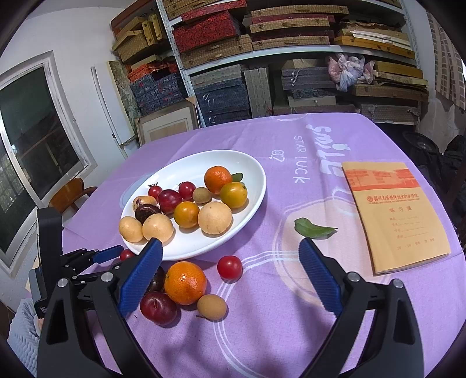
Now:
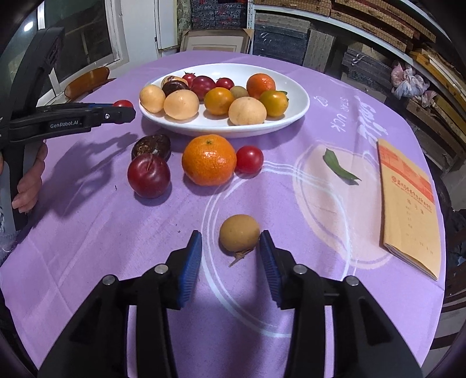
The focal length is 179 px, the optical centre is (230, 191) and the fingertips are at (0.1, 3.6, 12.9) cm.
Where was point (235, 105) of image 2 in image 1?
[201, 218]
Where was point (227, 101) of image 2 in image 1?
[194, 214]
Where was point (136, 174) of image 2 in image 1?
[149, 313]
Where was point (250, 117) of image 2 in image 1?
[218, 226]
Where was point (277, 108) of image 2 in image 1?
[238, 201]
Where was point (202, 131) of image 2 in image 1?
[183, 259]
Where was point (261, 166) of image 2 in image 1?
[242, 268]
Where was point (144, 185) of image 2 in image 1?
[159, 318]
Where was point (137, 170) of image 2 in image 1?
[148, 309]
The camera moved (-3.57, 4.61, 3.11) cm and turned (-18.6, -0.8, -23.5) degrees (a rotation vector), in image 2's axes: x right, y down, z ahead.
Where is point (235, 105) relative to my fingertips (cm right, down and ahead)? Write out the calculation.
Match in image 1: (201, 218)
Lens distortion: too large to triangulate
Depth by eye ~ 19.2 cm
Right of the camera ~ 0.6 cm
Down from the camera ~ -10.0 cm
Offset = (right, down, depth) - fingertips = (0.6, -10.0, 19.2) - (0.1, 3.6, 12.9) = (0.5, -13.6, 6.3) cm
Is that point where the fingertips would close? no
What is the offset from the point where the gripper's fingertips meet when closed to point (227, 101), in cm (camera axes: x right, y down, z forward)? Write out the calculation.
Match in image 1: (194, 214)
Lens distortion: too large to triangulate
Depth by eye ~ 20.2 cm
Right of the camera ~ -0.4 cm
Down from the camera ~ -11.2 cm
Offset = (right, down, depth) - fingertips = (-0.4, -11.2, 20.2) - (0.1, 3.6, 12.9) = (-0.5, -14.8, 7.3) cm
Is that point where the fingertips would close? no
